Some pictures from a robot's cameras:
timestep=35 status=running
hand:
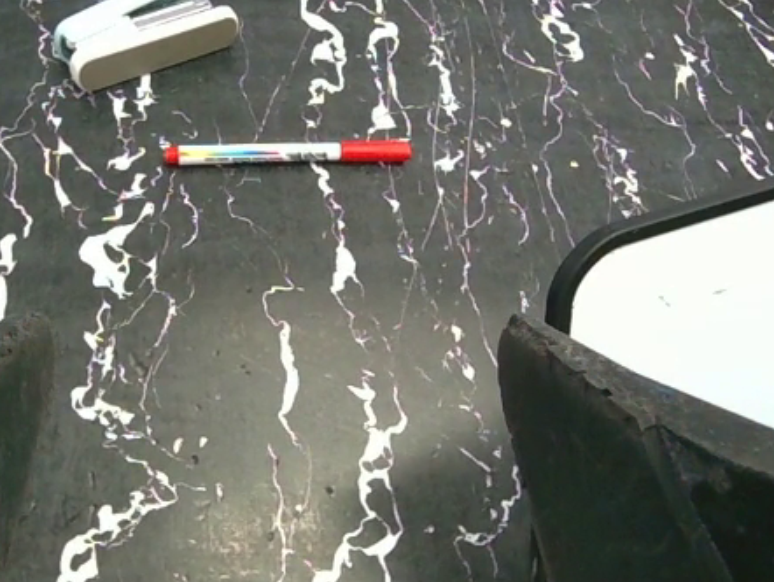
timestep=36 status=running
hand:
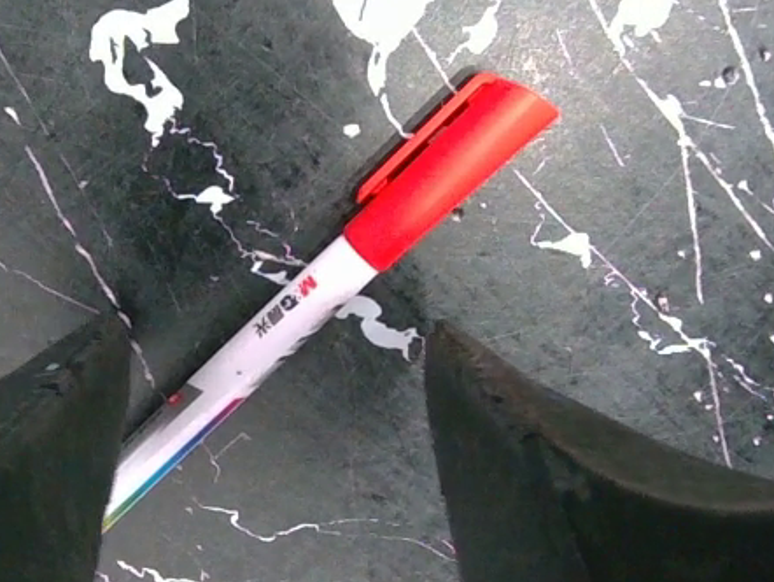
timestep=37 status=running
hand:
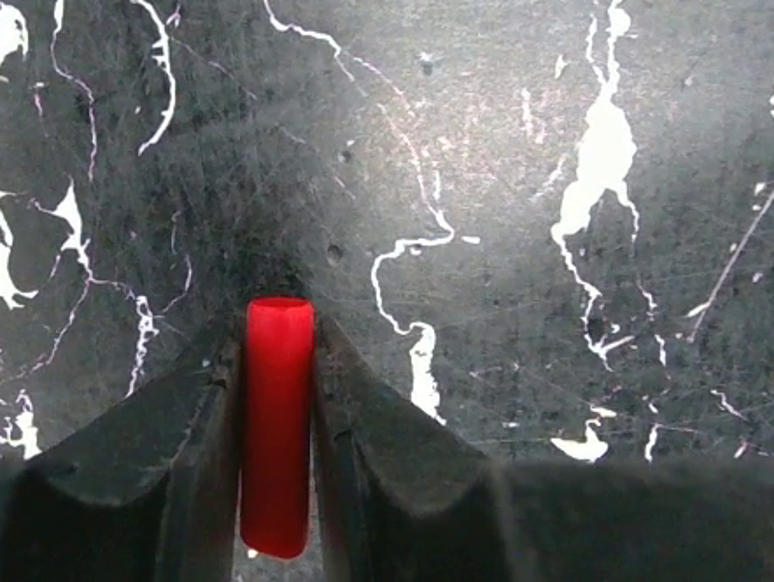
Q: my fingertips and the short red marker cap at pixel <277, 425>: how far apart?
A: Approximately 0.032 m.
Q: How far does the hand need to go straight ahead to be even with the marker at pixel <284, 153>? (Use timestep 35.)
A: 0.233 m along the approach axis.
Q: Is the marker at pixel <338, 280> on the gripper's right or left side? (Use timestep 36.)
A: Looks like right.
